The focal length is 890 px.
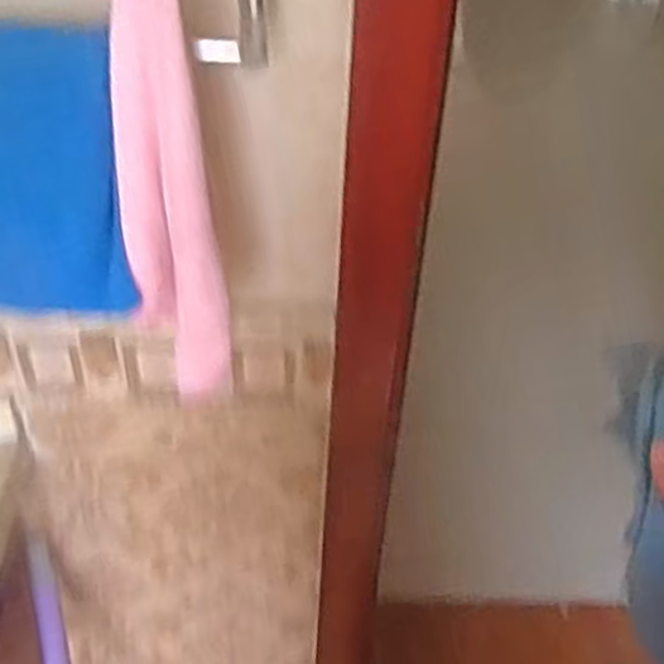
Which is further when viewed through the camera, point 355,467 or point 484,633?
point 484,633

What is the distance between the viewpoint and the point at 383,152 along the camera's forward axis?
0.68 meters

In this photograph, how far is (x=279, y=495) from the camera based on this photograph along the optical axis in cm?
99.4

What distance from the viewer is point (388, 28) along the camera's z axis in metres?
0.62

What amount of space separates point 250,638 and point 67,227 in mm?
762

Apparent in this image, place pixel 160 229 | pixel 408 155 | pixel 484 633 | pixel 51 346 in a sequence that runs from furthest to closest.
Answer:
pixel 484 633, pixel 51 346, pixel 408 155, pixel 160 229

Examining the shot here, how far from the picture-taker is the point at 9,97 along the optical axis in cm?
57.5

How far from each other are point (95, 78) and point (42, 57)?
35 millimetres

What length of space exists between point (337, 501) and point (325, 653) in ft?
1.13

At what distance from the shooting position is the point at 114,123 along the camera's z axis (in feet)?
1.86

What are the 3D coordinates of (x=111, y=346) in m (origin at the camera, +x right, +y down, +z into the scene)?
(-0.207, 0.015, 0.843)

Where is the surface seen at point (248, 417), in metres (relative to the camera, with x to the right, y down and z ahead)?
(-0.086, 0.088, 0.910)

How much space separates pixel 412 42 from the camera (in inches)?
24.60

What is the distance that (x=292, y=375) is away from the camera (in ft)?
2.83

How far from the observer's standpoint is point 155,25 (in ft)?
1.66

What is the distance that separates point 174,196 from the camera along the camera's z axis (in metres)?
0.57

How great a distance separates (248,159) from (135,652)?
788 mm

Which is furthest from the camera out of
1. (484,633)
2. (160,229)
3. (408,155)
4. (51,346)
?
(484,633)

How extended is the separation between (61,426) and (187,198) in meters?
0.45

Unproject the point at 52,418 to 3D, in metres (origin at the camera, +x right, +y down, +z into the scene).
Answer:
(-0.288, 0.090, 0.920)

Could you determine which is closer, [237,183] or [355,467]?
[237,183]

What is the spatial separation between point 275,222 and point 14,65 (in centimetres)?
26.6
